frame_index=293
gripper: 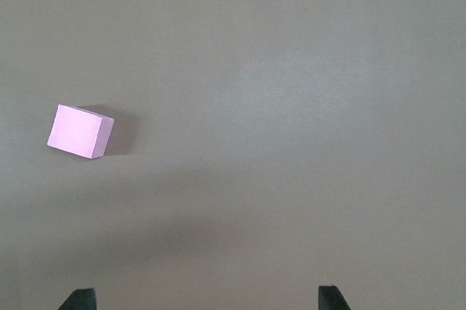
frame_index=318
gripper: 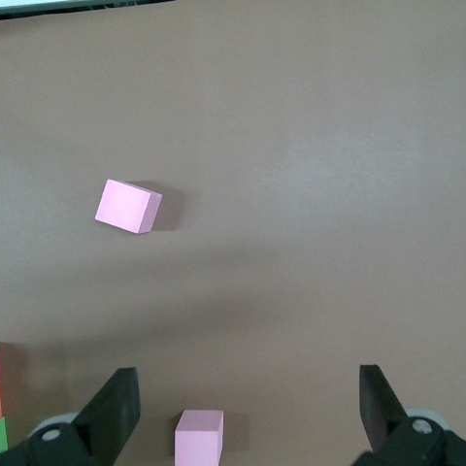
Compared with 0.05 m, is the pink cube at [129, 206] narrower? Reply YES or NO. NO
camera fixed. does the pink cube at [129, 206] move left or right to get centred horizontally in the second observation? right
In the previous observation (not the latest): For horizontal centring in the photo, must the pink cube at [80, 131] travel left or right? right
